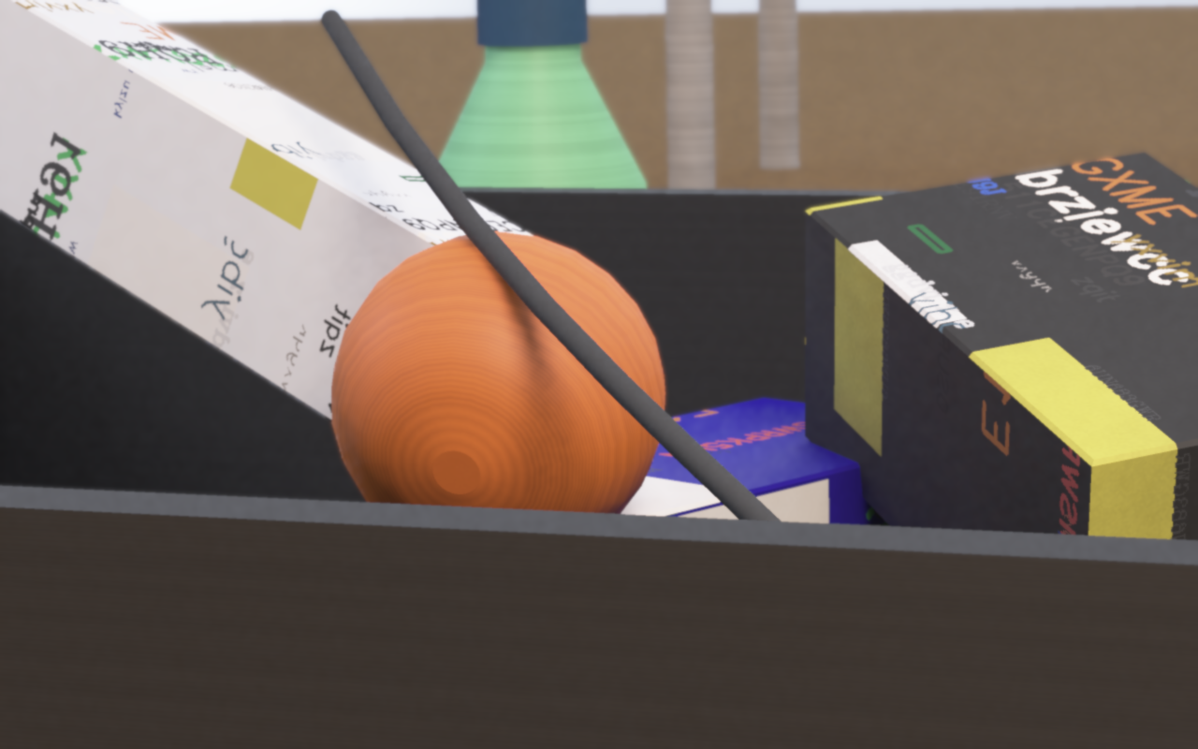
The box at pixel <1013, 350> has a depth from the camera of 54 centimetres.
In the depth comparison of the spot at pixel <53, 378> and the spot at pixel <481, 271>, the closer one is the spot at pixel <481, 271>.
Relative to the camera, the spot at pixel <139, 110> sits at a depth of 63 centimetres.
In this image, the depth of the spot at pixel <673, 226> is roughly 74 centimetres.
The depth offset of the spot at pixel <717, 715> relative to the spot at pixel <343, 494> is -44 centimetres.
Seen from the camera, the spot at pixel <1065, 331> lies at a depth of 54 centimetres.
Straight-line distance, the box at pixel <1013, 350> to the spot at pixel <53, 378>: 35 centimetres.
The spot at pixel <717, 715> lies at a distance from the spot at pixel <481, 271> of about 20 centimetres.
